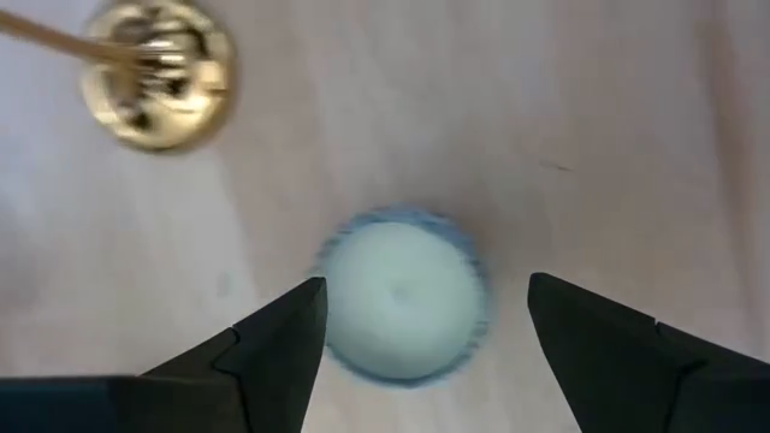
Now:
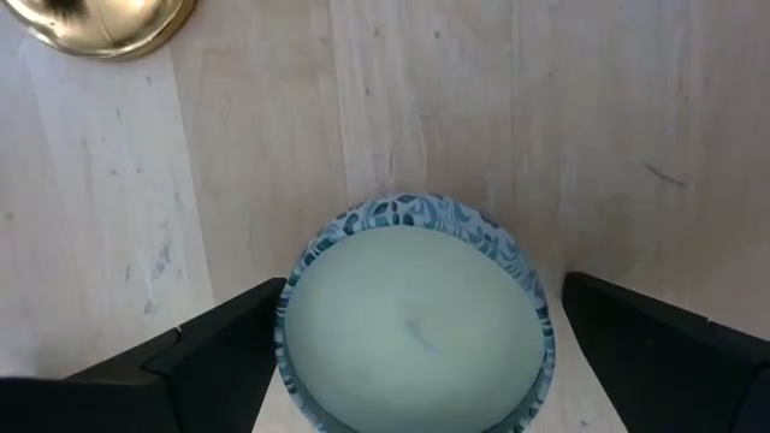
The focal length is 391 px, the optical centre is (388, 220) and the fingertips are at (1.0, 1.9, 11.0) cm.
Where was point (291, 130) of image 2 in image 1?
[299, 179]
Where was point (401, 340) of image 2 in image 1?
[386, 305]
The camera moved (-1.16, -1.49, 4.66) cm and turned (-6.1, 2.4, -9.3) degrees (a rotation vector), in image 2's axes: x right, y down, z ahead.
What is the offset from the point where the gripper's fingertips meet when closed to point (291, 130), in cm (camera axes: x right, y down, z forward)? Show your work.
Match in image 1: (299, 179)
Lens distortion: small
Corrected for the turn = (299, 179) rotated by (6.1, -2.4, 9.3) degrees = (291, 120)
Parallax in y = 120 − 130 = -10 px
Pixels from centre = 120 − 220 = -100 px
Depth = (focal length × move down − pixels from centre × move ahead) ÷ parallax = (391 × (-1.49) − (-100) × 4.66) ÷ (-10) = (-582.59 − (-466)) ÷ (-10) = -116.59 ÷ (-10) = 11.7 cm
Right of the camera = (x − centre x) × depth ÷ focal length = (291 − 388) × 11.7 ÷ 391 = -2.9 cm
Down from the camera = (y − centre y) × depth ÷ focal length = (130 − 220) × 11.7 ÷ 391 = -2.7 cm
Offset = (right, down, depth) − fingertips = (-2.9, -2.7, 11.7) − (1.0, 1.9, 11.0) = (-3.9, -4.6, 0.7) cm
Between the fingers? no
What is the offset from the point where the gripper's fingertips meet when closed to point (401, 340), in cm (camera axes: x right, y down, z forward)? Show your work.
Match in image 1: (386, 305)
Lens distortion: small
Corrected for the turn = (386, 305) rotated by (6.1, -2.4, 9.3) degrees = (360, 260)
Parallax in y = 260 − 340 = -80 px
Pixels from centre = 260 − 220 = 40 px
Depth = (focal length × move down − pixels from centre × move ahead) ÷ parallax = (391 × (-1.49) − 40 × 4.66) ÷ (-80) = (-582.59 − 186.4) ÷ (-80) = -768.99 ÷ (-80) = 9.6 cm
Right of the camera = (x − centre x) × depth ÷ focal length = (401 − 388) × 9.6 ÷ 391 = 0.3 cm
Down from the camera = (y − centre y) × depth ÷ focal length = (340 − 220) × 9.6 ÷ 391 = 2.9 cm
Offset = (right, down, depth) − fingertips = (0.3, 2.9, 9.6) − (1.0, 1.9, 11.0) = (-0.7, 1.0, -1.4) cm
Between the fingers? yes
